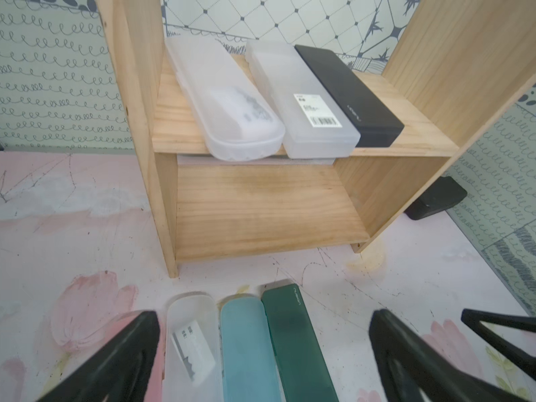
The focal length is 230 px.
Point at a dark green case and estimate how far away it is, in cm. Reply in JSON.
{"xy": [307, 384], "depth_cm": 32.3}
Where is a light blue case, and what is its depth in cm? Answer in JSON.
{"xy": [252, 380], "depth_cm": 32.1}
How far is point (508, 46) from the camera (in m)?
0.25
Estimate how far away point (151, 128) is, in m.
0.20
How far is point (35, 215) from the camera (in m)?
0.41
